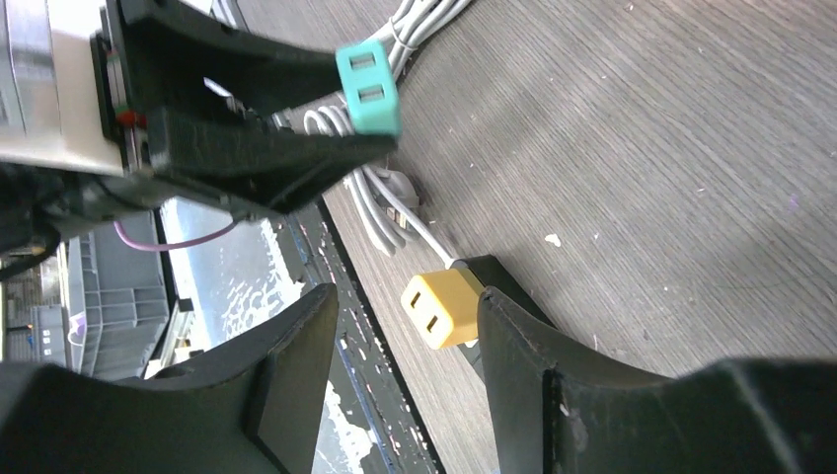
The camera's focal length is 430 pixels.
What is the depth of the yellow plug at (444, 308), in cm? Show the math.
True span ≈ 4.3 cm
Opposite edges: (438, 272), (451, 345)
Span in the image = √((451 - 438)² + (345 - 272)²) = 74 px
Depth = focal length × true span / span in the image = 430 × 4.3 / 74 = 25.0 cm
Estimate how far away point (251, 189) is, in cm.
22.3
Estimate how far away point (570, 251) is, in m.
0.255
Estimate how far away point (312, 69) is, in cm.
22.8
